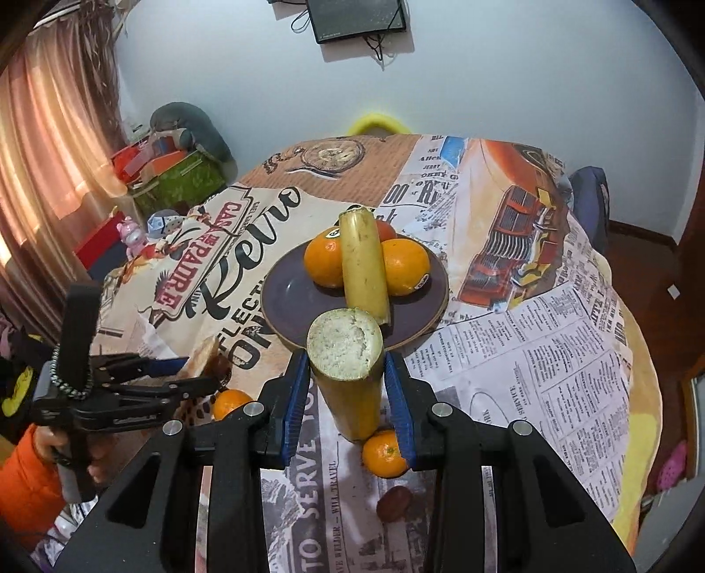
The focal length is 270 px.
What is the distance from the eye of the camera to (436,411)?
0.244 feet

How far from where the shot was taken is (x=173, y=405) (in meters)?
0.16

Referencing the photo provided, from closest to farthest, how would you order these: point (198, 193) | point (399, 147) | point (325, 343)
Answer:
point (325, 343) → point (399, 147) → point (198, 193)

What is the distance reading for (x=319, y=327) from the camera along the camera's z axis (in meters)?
0.12

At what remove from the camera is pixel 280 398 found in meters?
0.08

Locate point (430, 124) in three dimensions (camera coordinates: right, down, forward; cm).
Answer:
(39.5, -76.8, 103.6)

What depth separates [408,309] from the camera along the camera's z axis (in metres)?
0.25

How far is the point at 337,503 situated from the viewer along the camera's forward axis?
0.490 feet

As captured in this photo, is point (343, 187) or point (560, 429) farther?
point (343, 187)

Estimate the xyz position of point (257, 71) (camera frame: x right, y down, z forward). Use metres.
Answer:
(-0.438, -1.119, 0.993)

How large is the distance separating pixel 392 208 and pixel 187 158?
1.43 m

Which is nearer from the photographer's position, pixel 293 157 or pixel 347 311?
pixel 347 311

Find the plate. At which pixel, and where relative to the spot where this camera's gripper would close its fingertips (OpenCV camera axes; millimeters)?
(287, 304), offset (-60, -23, 148)

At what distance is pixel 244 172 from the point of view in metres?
1.48

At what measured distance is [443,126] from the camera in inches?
40.39

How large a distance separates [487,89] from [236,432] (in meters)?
1.35

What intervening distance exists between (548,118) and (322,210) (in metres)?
1.23

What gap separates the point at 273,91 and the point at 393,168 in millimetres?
1088
